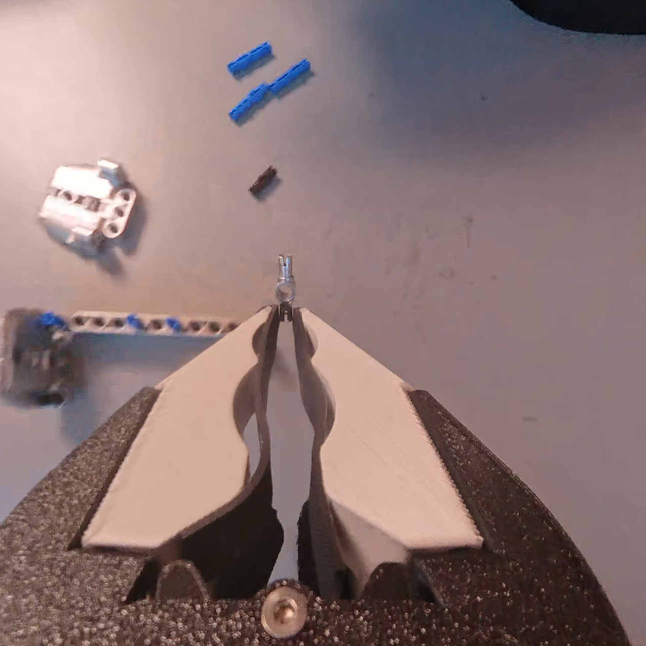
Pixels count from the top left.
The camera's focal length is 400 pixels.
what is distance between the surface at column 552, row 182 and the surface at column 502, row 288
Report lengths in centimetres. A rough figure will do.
6 centimetres.
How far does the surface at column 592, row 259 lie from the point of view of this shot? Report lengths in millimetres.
215 millimetres.
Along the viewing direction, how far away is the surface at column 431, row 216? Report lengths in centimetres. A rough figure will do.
21 centimetres.
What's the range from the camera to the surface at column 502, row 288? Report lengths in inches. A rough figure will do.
8 inches.
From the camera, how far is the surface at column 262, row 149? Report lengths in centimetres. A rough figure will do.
20 centimetres.
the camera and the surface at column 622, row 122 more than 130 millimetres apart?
Yes.
